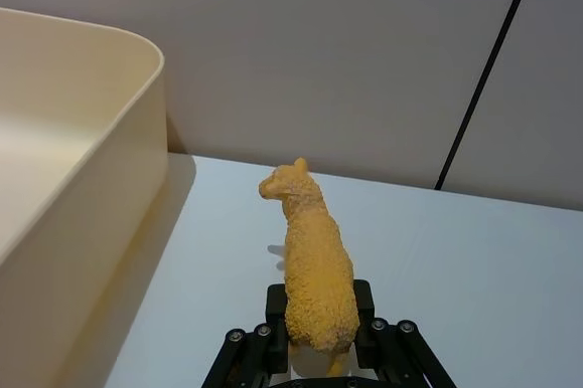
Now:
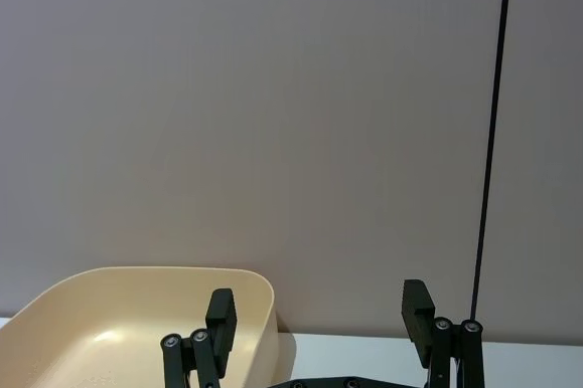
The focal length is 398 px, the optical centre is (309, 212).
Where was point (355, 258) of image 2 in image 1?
[308, 28]
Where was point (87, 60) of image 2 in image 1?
out of view
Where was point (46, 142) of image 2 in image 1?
out of view
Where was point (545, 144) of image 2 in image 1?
out of view
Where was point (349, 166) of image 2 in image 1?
out of view
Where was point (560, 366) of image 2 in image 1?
[546, 225]
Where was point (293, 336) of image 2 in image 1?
[193, 158]
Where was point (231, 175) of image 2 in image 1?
out of view
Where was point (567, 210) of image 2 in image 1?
out of view
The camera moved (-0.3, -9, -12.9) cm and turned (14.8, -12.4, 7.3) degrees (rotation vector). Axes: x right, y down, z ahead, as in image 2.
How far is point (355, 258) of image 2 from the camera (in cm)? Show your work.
In image 1: (308, 28)
Lens distortion: small
Corrected for the turn = (308, 28) rotated by (-14.8, 12.4, -7.3) degrees = (376, 136)
Shift in y = 136 - 258 = -122 px
Pixels from centre = 136 - 212 = -76 px
Depth = (focal length * move down - pixels from centre * move ahead) / shift = (398 * (-9) - (-76) * (-12.9)) / (-122) = (-3582 - 980.4) / (-122) = -4562.4 / (-122) = 37.4 cm
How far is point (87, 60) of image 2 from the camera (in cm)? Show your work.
In image 1: out of view, so can't triangulate
Estimated depth ~ 30.7 cm
